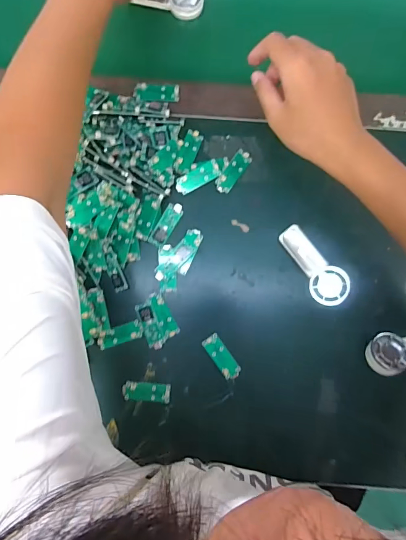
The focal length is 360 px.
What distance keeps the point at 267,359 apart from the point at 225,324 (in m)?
0.07

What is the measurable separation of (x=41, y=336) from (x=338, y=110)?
0.957 feet

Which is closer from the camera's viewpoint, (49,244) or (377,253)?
(49,244)

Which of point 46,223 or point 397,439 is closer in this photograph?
point 46,223

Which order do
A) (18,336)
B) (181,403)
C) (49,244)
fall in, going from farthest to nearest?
1. (181,403)
2. (49,244)
3. (18,336)

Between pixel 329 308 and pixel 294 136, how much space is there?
0.18 meters

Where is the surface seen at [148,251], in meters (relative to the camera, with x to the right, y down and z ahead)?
(-0.061, -0.021, 0.401)

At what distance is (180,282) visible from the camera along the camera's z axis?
400mm

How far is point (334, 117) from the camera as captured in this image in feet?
1.01

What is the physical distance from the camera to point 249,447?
1.378 ft

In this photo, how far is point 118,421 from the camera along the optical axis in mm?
387

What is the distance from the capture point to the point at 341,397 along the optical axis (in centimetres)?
40.1

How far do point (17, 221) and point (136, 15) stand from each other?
0.33 m

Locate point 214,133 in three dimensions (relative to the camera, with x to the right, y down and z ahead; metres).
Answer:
(0.013, -0.157, 0.414)

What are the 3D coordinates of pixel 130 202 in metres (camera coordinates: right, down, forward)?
(-0.079, -0.073, 0.392)

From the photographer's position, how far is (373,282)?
40.2 cm

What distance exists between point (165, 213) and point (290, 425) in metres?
0.28

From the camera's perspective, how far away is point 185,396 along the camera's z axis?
0.39 m

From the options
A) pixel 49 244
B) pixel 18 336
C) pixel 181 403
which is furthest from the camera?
pixel 181 403

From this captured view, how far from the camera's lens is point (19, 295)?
23.0 centimetres

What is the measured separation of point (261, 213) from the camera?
0.41m

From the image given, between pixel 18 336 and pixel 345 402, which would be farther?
pixel 345 402

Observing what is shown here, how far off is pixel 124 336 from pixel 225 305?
11.7 centimetres
